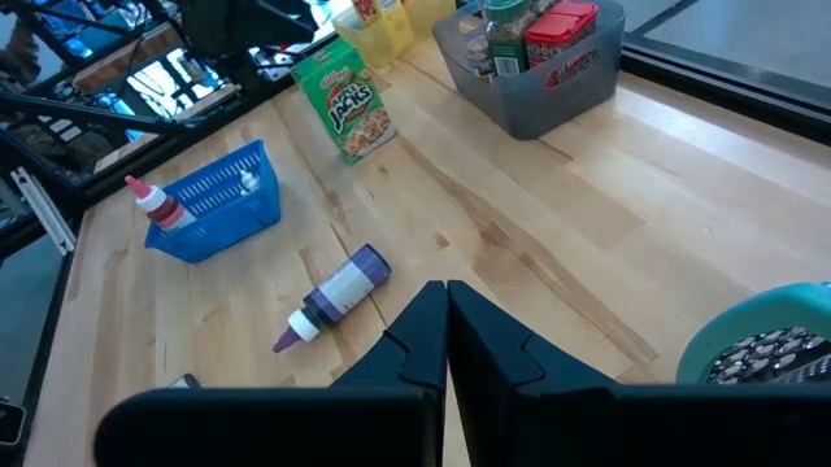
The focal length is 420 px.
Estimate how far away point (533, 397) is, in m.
0.05
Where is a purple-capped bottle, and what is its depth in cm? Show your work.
Pixel: (361, 274)
Edge pixels: (274, 350), (380, 257)
Size in pixels = sqrt((380 - 274)**2 + (350 - 257)**2) = 141 px
Physical size ~ 12.0 cm
Depth = focal length * physical size / size in pixels = 420 * 12.0 / 141 = 35.7 cm
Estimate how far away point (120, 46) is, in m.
1.64
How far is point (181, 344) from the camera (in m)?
0.43
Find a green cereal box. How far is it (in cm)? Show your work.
Pixel: (333, 75)
Edge pixels: (318, 52), (376, 146)
Size in pixels = sqrt((376 - 318)**2 + (146 - 52)**2) = 110 px
Physical size ~ 12.5 cm
Depth = focal length * physical size / size in pixels = 420 * 12.5 / 110 = 47.7 cm
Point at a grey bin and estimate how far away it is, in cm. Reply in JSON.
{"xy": [529, 108], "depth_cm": 40.6}
